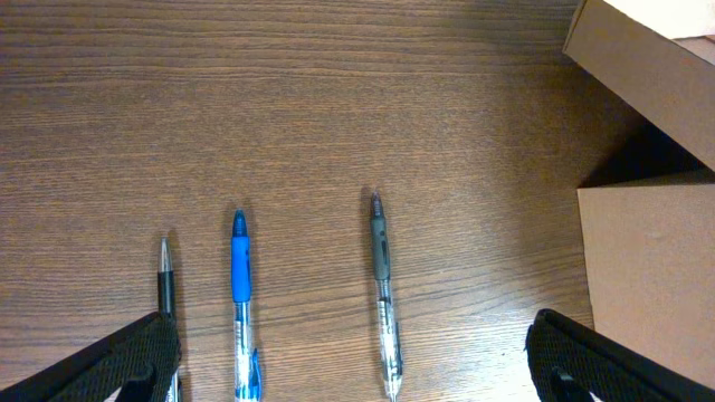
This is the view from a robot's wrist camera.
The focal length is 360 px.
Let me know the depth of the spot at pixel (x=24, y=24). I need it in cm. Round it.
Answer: I'd estimate 22 cm.
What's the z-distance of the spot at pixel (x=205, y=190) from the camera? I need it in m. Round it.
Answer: I'd say 0.23 m.
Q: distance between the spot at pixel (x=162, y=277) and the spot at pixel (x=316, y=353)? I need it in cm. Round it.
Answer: I'd say 11 cm.
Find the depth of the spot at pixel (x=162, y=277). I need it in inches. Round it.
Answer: About 9 in from the camera.
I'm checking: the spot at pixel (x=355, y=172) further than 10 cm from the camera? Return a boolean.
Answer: true
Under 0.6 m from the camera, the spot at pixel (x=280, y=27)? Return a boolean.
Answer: true
